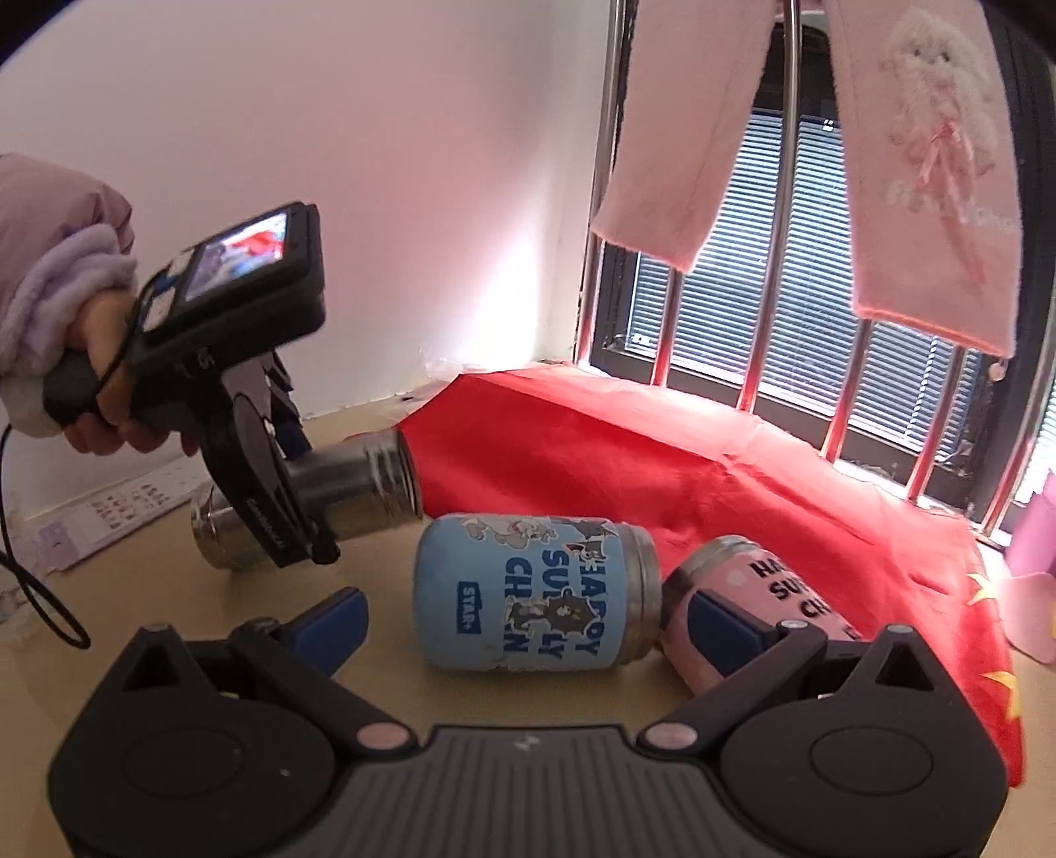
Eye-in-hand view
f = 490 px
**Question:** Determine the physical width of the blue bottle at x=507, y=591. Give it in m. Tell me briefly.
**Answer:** The blue bottle at x=507, y=591 measures 0.076 m across.

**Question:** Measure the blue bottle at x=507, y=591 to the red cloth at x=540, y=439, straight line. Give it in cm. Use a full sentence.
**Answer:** The direct distance between the blue bottle at x=507, y=591 and the red cloth at x=540, y=439 works out to 27.0 cm.

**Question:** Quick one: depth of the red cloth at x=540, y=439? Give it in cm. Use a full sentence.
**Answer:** The range from the camera to the red cloth at x=540, y=439 is 47.1 cm.

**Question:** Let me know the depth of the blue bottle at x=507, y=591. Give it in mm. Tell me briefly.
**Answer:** The blue bottle at x=507, y=591 sits 216 mm from the camera.

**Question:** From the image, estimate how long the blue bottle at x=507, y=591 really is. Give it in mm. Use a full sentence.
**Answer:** In real life, the blue bottle at x=507, y=591 is about 118 mm long.

